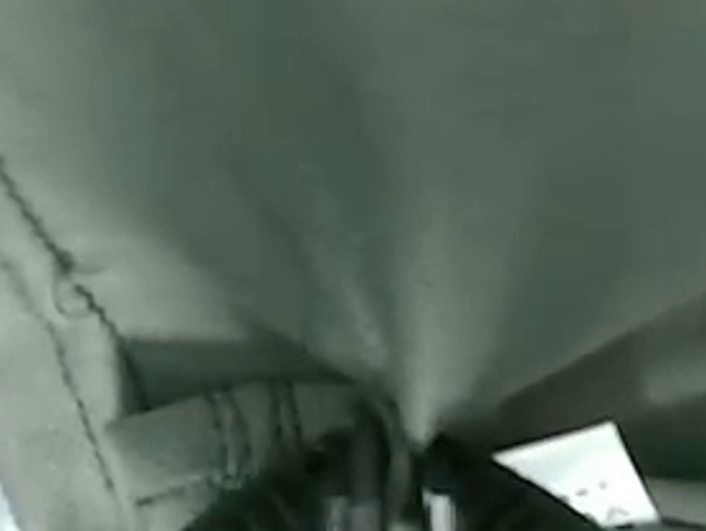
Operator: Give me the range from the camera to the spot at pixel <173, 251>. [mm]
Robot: 124
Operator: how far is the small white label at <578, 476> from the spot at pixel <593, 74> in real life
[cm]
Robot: 5.0
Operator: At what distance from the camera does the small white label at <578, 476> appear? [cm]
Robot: 13.7
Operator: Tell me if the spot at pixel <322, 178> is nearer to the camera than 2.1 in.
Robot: Nope.
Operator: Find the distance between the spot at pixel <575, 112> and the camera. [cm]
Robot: 11.8
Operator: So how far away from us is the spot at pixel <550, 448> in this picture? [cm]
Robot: 13.6
